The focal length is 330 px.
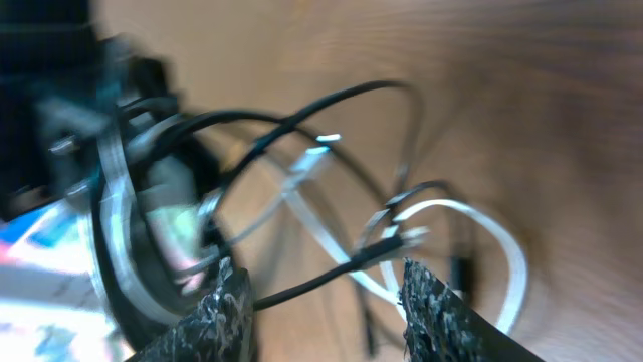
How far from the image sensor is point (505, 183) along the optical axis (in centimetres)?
19.8

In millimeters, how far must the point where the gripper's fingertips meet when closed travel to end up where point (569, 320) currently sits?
132

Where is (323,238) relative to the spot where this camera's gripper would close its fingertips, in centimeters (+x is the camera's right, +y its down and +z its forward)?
(0.5, 3.0, 26.5)

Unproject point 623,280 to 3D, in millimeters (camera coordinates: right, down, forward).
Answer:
(130, 43, 138)

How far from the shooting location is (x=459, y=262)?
8.16 inches

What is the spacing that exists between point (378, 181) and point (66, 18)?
0.245 m

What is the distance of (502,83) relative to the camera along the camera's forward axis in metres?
0.222

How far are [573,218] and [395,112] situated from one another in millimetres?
187

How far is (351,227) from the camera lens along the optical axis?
0.321m

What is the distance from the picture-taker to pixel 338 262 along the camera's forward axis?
32.1 centimetres

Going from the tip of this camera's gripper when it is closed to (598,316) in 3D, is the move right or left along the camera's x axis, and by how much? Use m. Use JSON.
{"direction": "right", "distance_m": 0.122}

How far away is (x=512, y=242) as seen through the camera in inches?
7.19

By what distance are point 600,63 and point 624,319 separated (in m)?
0.129

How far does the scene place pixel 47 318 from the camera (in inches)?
14.13

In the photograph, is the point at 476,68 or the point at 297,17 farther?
the point at 297,17

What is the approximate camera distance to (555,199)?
0.171 metres

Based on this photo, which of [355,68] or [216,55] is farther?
[216,55]

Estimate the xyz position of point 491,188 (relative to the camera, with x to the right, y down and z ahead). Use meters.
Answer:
(0.109, 0.006, 0.204)

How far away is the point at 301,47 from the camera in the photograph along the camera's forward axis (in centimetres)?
67.0

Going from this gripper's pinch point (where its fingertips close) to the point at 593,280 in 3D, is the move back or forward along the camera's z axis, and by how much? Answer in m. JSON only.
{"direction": "forward", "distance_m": 0.052}

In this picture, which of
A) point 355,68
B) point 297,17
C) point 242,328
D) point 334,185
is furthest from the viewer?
point 297,17

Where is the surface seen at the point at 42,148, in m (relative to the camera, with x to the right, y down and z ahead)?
(-0.107, -0.012, 0.125)

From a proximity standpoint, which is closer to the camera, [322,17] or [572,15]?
[572,15]

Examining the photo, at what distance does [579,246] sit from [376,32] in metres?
0.337

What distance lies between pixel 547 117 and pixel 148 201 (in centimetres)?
21.2

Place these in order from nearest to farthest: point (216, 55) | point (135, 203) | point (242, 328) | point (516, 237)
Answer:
point (242, 328)
point (135, 203)
point (516, 237)
point (216, 55)

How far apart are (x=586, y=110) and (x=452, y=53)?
0.128 m
